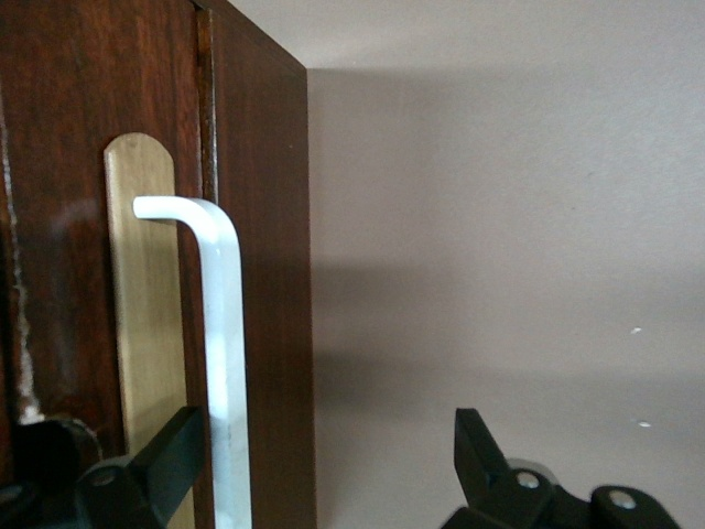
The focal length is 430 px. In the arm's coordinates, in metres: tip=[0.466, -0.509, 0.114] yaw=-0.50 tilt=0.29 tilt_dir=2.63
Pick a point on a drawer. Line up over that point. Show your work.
Drawer: at (66, 165)
Going straight down, the gripper lands at: (393, 347)
Offset right in the picture ≈ -0.055 m
Offset up in the picture ≈ 0.096 m
Picture right, in the arm's axes = (cos(yaw), sin(yaw)) = (cos(-0.50), sin(-0.50)) = (0.878, -0.479)
Picture up, in the arm's axes = (-sin(yaw), cos(yaw)) = (0.479, 0.878)
Move = offset right * picture right + offset up * picture up = -0.055 * (0.878, -0.479) + 0.096 * (0.479, 0.878) = (-0.002, 0.111) m
Goal = tip + move = (0.466, -0.509) + (-0.002, 0.111) = (0.464, -0.398) m
Distance to move = sqrt((-0.002)^2 + 0.111^2) = 0.111 m
Lined up already (within 0.02 m)? 0.111 >= 0.02, so no
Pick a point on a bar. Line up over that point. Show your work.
Bar: at (226, 363)
Going straight down, the gripper lands at: (393, 347)
Offset right in the picture ≈ -0.022 m
Offset up in the picture ≈ 0.036 m, ignoring height (the point only appears below the landing spot because of the viewpoint)
Picture right, in the arm's axes = (cos(yaw), sin(yaw)) = (cos(-0.50), sin(-0.50)) = (0.878, -0.479)
Picture up, in the arm's axes = (-sin(yaw), cos(yaw)) = (0.479, 0.878)
Move = offset right * picture right + offset up * picture up = -0.022 * (0.878, -0.479) + 0.036 * (0.479, 0.878) = (-0.002, 0.042) m
Goal = tip + move = (0.466, -0.509) + (-0.002, 0.042) = (0.464, -0.467) m
Distance to move = sqrt((-0.002)^2 + 0.042^2) = 0.042 m
Lined up already (within 0.02 m)? 0.042 >= 0.02, so no
